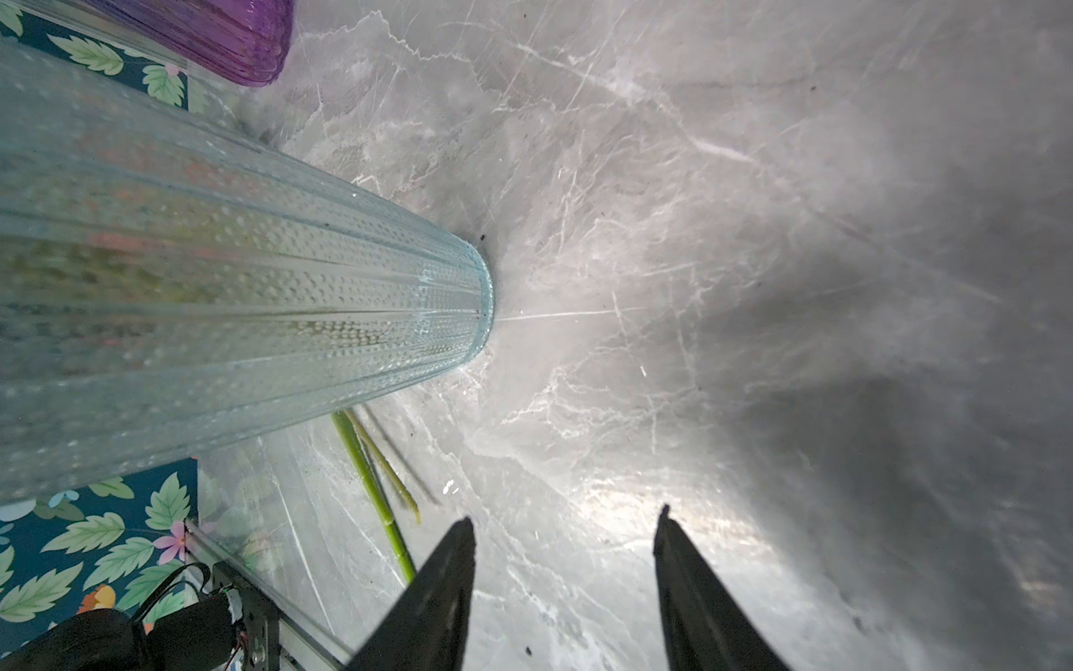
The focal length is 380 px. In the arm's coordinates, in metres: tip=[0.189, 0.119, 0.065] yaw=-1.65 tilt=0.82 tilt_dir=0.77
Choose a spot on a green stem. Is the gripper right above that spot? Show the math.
Green stem: pixel (344, 427)
Going straight down, the gripper lands at: (653, 473)
Offset right in the image ≈ -0.233 m
Offset up in the image ≈ -0.014 m (as if seen from straight overhead; perspective puts the point's pixel above the landing spot)
Image right, in the arm's axes = (cos(yaw), sin(yaw)) = (cos(-1.65), sin(-1.65)) = (-0.079, -0.997)
Image up, in the arm's axes = (-sin(yaw), cos(yaw)) = (0.997, -0.079)
Move = offset right * image right + offset up * image up = -0.233 * (-0.079, -0.997) + (-0.014) * (0.997, -0.079) = (0.004, 0.233) m
Goal = tip + move = (0.189, 0.119) + (0.004, 0.233) = (0.193, 0.352) m
Length of the move = sqrt(0.004^2 + 0.233^2) = 0.233 m
Lined up (within 0.02 m)? 0.233 >= 0.02, so no
